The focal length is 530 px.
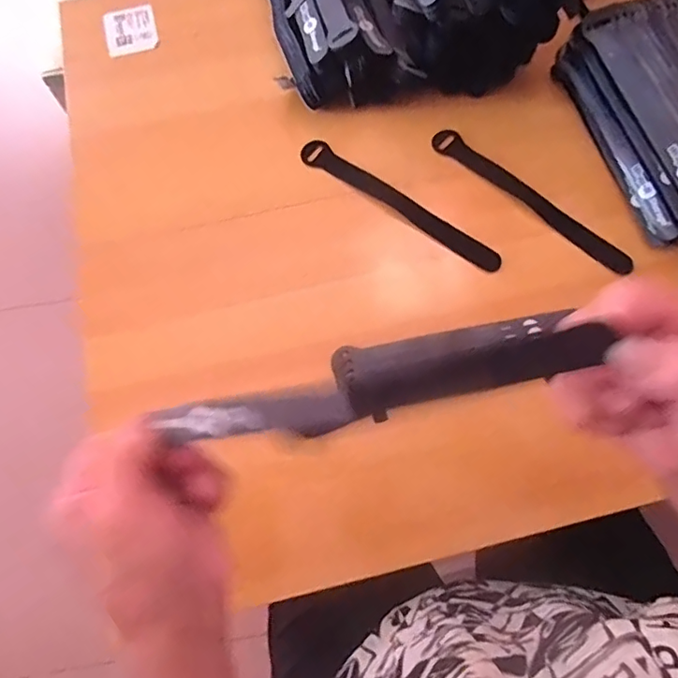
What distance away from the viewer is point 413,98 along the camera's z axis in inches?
18.98

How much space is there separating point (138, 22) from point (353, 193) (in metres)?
0.29

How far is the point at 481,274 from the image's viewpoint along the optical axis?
1.420 feet

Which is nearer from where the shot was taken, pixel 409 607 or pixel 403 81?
pixel 409 607

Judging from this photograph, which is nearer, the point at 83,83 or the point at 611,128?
the point at 611,128

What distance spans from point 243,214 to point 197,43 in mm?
199

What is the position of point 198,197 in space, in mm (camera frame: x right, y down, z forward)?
(-122, -123, 461)

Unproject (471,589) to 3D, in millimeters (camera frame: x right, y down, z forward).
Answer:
(99, 187, 399)

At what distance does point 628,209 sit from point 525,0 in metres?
0.18

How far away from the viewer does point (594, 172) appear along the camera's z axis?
1.537ft

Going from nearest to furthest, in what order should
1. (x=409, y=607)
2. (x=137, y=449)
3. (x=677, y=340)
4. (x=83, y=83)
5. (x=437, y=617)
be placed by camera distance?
(x=677, y=340) → (x=137, y=449) → (x=437, y=617) → (x=409, y=607) → (x=83, y=83)

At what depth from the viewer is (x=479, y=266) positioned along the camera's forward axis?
0.43m

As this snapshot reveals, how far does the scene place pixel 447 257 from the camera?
439 millimetres

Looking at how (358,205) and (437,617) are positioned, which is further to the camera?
(358,205)

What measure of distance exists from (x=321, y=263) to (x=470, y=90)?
0.678 ft

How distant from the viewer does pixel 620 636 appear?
0.24 m

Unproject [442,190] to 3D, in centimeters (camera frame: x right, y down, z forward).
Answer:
(8.9, -12.8, 46.0)

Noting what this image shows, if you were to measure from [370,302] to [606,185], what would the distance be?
0.23 m

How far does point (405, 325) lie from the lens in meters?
0.43

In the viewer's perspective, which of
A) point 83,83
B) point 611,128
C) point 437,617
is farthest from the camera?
point 83,83

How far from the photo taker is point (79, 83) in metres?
0.50

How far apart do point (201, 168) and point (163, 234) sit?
7.3 cm

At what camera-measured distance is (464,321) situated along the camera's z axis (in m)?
0.43
